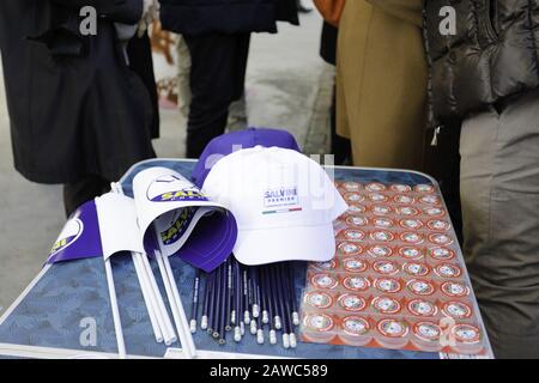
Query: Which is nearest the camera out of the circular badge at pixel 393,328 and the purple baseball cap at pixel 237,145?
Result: circular badge
